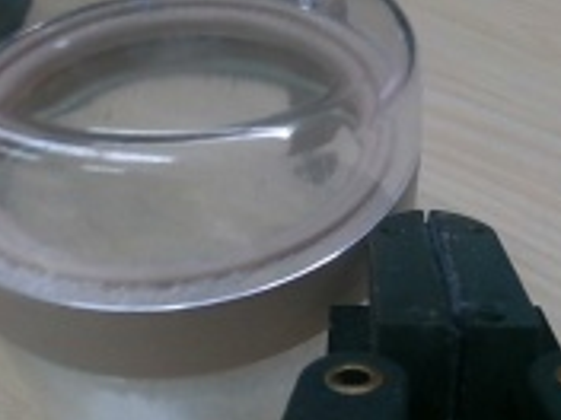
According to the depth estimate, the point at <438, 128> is 10 inches from the camera.
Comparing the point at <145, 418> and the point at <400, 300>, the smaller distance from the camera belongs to the point at <400, 300>.
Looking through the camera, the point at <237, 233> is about 4 inches away.
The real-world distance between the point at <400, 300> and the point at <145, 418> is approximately 2 inches.
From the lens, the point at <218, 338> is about 4 inches away.
